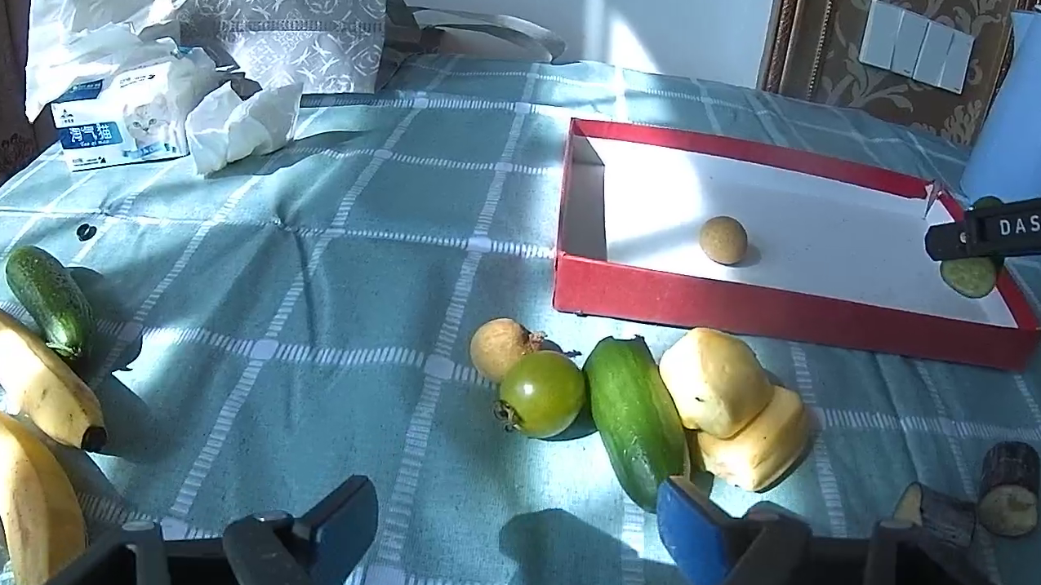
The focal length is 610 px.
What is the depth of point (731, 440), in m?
0.227
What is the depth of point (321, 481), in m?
0.223
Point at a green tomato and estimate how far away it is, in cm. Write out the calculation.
Position in the image: (544, 389)
Opposite edges: (530, 436), (555, 351)
Apparent span = √((555 - 530)² + (436 - 351)²) = 89 px
Actual span ≈ 3.5 cm
Distance = focal length · actual span / apparent span = 610 · 3.5 / 89 = 24.0 cm
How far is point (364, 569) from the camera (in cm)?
19.8
